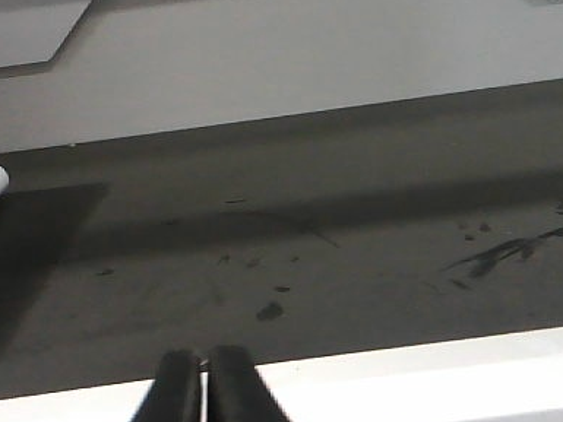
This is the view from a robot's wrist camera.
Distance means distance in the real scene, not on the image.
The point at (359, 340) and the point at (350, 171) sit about 36 cm from each other.
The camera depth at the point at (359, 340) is 47 cm.
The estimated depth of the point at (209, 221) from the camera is 70 cm.
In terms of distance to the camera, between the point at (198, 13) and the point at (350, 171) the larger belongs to the point at (198, 13).
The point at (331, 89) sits 112 cm from the camera.
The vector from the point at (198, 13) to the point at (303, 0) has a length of 15 cm.
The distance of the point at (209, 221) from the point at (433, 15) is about 57 cm.
